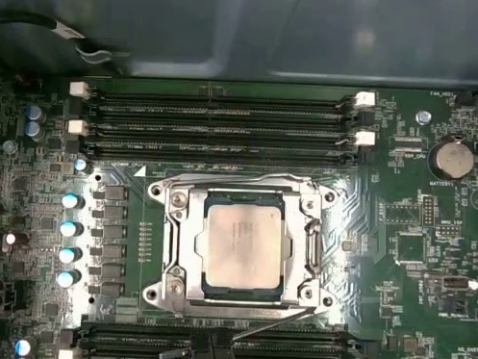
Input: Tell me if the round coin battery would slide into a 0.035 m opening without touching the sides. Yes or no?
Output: yes
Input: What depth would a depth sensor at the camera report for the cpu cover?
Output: It's about 0.199 m away.
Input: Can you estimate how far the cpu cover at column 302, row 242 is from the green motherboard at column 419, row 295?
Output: Close to 0.072 m.
